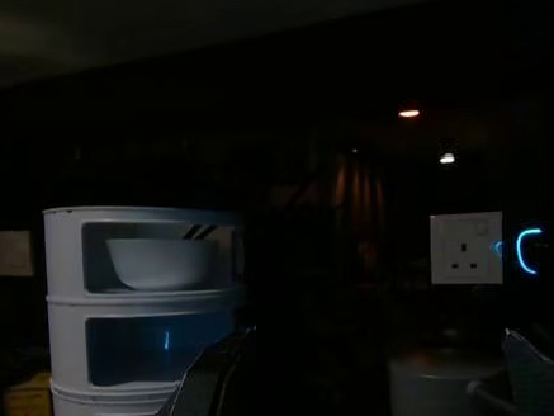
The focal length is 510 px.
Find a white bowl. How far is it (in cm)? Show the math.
Position in the image: (150, 264)
Endpoints: (113, 264), (211, 264)
Apparent span = 211 − 113 = 98 px
True span ≈ 10.3 cm
Distance = focal length × true span ÷ apparent span = 510 × 10.3 ÷ 98 = 53.6 cm
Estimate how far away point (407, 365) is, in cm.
52.7
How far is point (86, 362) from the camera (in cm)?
52.2
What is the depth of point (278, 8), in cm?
56.6
